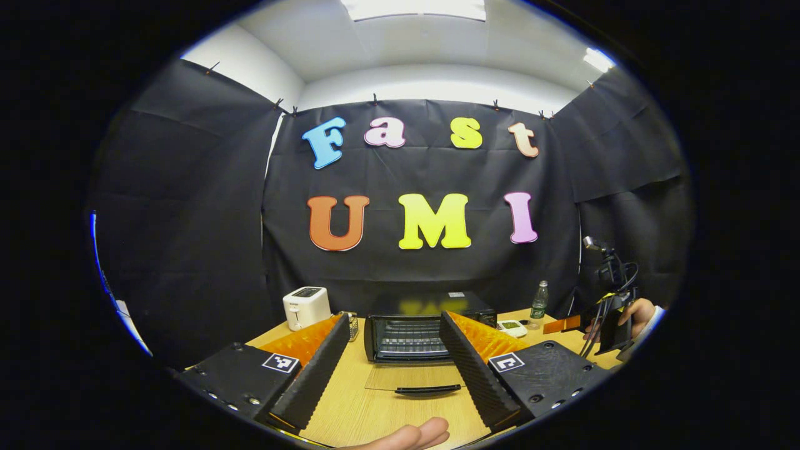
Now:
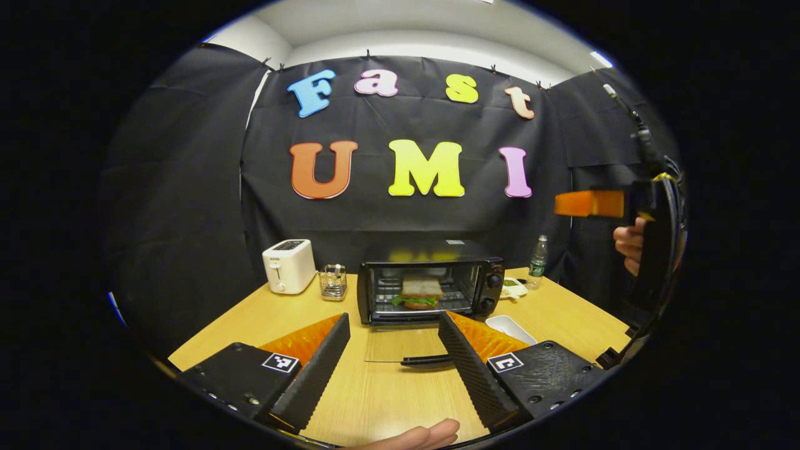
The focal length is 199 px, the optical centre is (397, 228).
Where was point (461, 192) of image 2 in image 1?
[468, 243]
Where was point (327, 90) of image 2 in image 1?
[339, 140]
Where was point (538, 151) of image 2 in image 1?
[543, 191]
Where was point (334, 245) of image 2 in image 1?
[348, 293]
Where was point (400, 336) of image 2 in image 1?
[399, 372]
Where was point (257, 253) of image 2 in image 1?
[278, 296]
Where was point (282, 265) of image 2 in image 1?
[301, 309]
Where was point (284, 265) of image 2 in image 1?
[302, 309]
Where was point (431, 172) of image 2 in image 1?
[439, 225]
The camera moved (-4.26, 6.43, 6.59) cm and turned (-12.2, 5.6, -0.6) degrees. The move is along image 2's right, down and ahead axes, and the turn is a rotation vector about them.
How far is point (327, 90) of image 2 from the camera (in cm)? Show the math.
Match in image 1: (339, 140)
Lens distortion: too large to triangulate
Estimated depth ≈ 70.6 cm
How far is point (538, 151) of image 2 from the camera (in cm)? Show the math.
Match in image 1: (543, 191)
Lens distortion: too large to triangulate
Estimated depth ≈ 79.0 cm
